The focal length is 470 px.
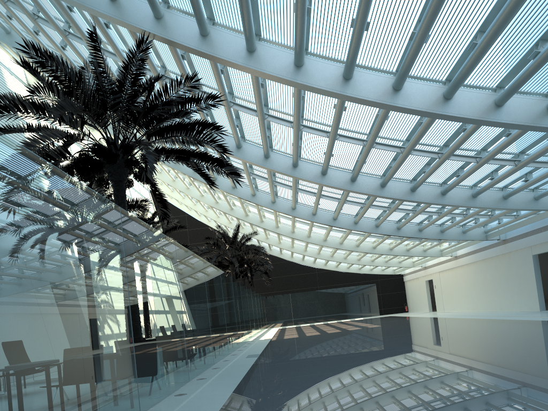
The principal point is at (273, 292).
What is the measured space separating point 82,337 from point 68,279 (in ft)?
1.90

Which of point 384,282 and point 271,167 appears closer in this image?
point 271,167

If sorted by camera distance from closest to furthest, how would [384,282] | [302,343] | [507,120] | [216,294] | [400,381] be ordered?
[400,381], [507,120], [216,294], [302,343], [384,282]

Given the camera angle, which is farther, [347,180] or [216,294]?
[347,180]

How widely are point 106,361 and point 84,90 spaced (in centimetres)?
716

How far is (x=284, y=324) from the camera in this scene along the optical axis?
3818 centimetres

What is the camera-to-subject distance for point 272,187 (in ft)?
60.4

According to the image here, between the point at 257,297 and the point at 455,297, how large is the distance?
12.1 metres

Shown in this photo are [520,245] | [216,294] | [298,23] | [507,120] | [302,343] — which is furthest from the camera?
[520,245]

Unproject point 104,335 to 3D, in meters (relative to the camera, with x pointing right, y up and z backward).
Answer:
(-1.82, -0.46, -4.99)

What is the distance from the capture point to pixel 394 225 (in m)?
20.8

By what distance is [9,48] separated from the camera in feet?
59.5

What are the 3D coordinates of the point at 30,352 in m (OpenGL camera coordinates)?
(-1.86, -0.46, -3.56)

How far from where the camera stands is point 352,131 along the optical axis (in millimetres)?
11981

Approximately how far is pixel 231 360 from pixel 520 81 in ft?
28.0

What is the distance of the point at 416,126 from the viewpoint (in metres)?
11.0

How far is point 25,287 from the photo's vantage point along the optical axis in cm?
360

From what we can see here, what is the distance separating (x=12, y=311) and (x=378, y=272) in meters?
37.1

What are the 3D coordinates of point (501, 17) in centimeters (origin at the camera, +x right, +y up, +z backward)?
(310, 375, -636)

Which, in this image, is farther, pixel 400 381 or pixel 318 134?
pixel 318 134

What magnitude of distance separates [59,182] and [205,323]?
22.4 ft

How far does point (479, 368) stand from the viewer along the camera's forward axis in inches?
262

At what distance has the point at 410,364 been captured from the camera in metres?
7.97
